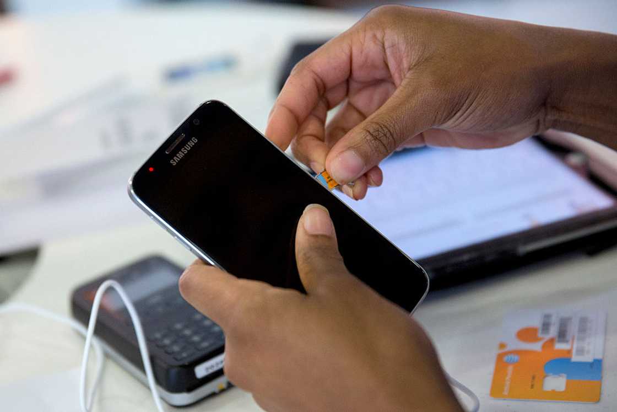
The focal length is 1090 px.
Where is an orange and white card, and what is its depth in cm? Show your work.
Position in the image: (551, 356)
Opposite edges: (493, 374), (602, 341)
Apparent size = sqrt((602 - 493)^2 + (374 - 341)^2) = 114 px
Physical size ≈ 7.1 cm
Depth = focal length * physical size / apparent size = 1090 * 7.1 / 114 = 67.9 cm
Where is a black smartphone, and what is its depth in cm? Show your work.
Position in the image: (256, 207)
Opposite edges: (153, 155), (427, 291)
Apparent size = sqrt((427 - 153)^2 + (291 - 155)^2) = 306 px
Physical size ≈ 18.3 cm
Depth = focal length * physical size / apparent size = 1090 * 18.3 / 306 = 65.2 cm
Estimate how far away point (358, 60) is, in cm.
74.4
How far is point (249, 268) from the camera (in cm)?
63.9
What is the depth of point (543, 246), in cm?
75.9
